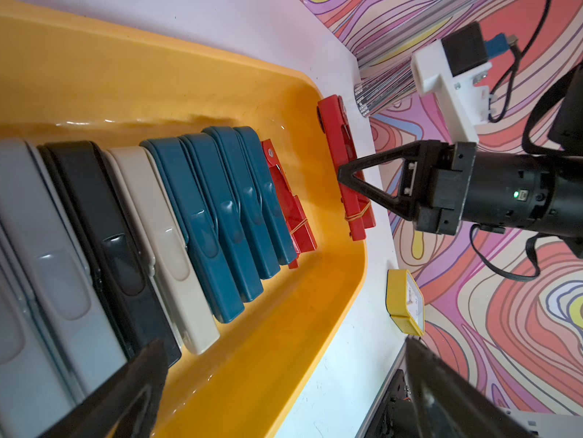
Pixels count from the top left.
(1) Is the camera more than 40 centimetres away from pixel x=258, y=328?
Solution: No.
(2) how much behind pixel x=349, y=345 is pixel x=507, y=333
I need it in cm. A rough figure will do. Spell it out.
Solution: Nineteen centimetres.
(3) Calculate the distance from pixel x=157, y=158 to pixel x=349, y=345. I need it in cm. A rough figure will do. Spell it out.
Solution: Thirty-nine centimetres.
(4) Along the viewing direction, how far away is pixel x=157, y=158? I need it in cm. A rough figure will do. Spell it out.
Solution: Seventeen centimetres.
(5) how far between pixel x=507, y=333 and pixel x=258, y=328
I need it in cm. A rough figure will do. Spell it out.
Solution: Sixty-six centimetres.
(6) Is pixel x=16, y=240 more distant from the camera than 5 centimetres?
Solution: Yes.
(7) I'd like the distance from the camera to pixel x=511, y=242. I need it in cm. A rough figure will do. Spell it out.
Solution: Fifty-seven centimetres.
(8) For this image, determine the depth of pixel x=178, y=286. I need it in cm. A rough figure will do. Spell it out.
Solution: Sixteen centimetres.
